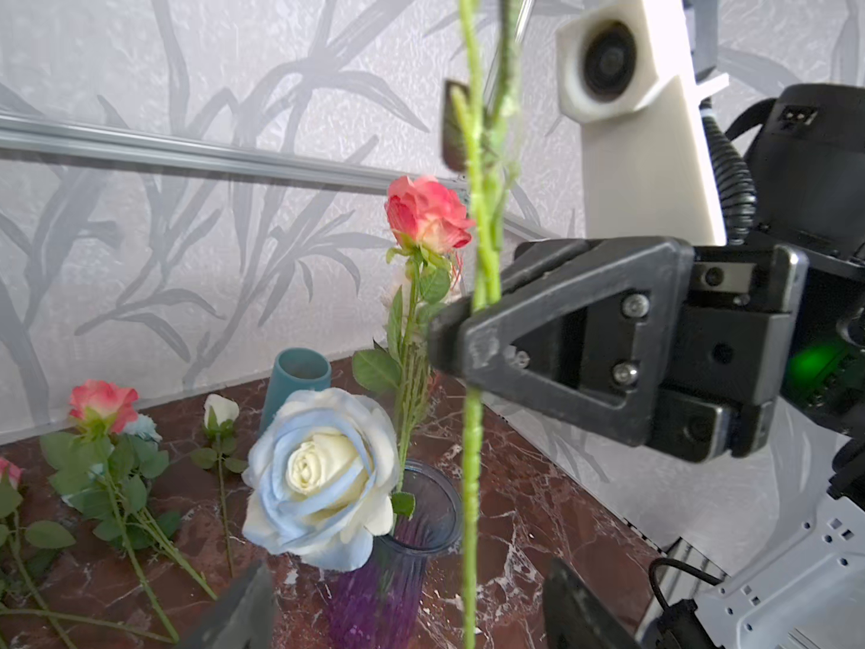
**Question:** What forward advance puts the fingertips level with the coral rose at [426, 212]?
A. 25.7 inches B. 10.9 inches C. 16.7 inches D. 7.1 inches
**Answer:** B.

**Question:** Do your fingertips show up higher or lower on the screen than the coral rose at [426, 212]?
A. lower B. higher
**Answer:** A.

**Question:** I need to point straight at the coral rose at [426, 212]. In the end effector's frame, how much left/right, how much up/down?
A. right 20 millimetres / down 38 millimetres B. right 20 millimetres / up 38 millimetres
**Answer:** B.

